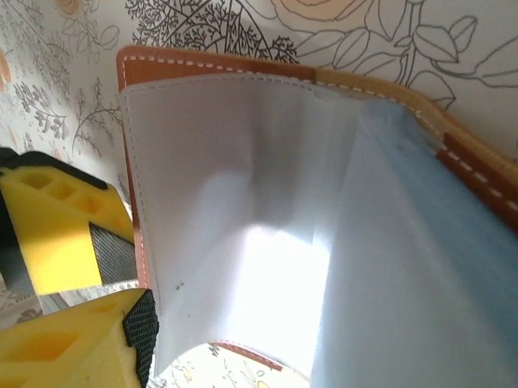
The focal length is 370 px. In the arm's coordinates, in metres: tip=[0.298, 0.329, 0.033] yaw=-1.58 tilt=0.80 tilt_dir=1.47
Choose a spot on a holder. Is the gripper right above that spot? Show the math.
Holder: at (241, 220)
Spot straight below the gripper: (303, 276)
Offset right in the picture ≈ -0.018 m
Offset up in the picture ≈ 0.014 m
Picture right, in the arm's axes = (cos(yaw), sin(yaw)) = (cos(-1.58), sin(-1.58)) = (-0.009, -1.000)
Picture up, in the arm's axes = (-sin(yaw), cos(yaw)) = (1.000, -0.009)
Move = offset right × picture right + offset up × picture up = -0.018 × (-0.009, -1.000) + 0.014 × (1.000, -0.009) = (0.014, 0.018) m
Goal = tip + move = (0.298, 0.329) + (0.014, 0.018) = (0.312, 0.347) m
Length of the move = √(0.014² + 0.018²) = 0.023 m
Lined up (within 0.02 m)? 0.023 ≥ 0.02, so no
